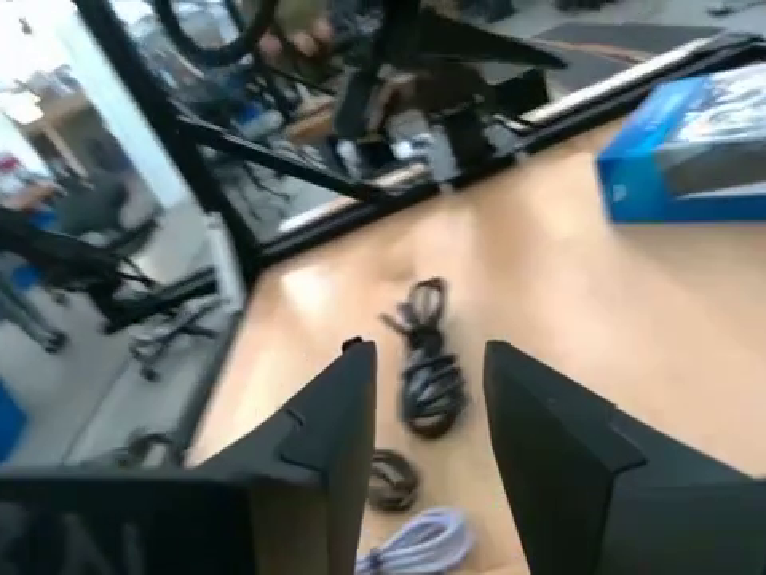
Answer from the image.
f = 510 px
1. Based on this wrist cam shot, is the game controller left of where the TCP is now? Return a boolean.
False
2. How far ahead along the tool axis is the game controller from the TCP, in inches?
Still 11.3 in.
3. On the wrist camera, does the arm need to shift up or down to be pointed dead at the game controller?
The answer is up.
